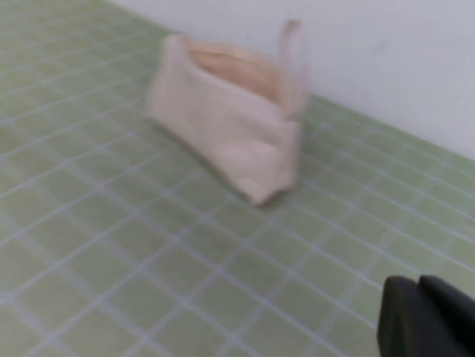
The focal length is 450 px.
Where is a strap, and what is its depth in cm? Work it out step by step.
Position in the image: (294, 88)
Edges: (280, 69), (308, 69)
Size in the image = 308 - 280 = 28 px
Physical size ~ 2.4 cm
Distance = focal length * physical size / size in the image = 450 * 2.4 / 28 = 38.6 cm
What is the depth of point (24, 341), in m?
0.308
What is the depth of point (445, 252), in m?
0.445
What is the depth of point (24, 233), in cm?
37.6
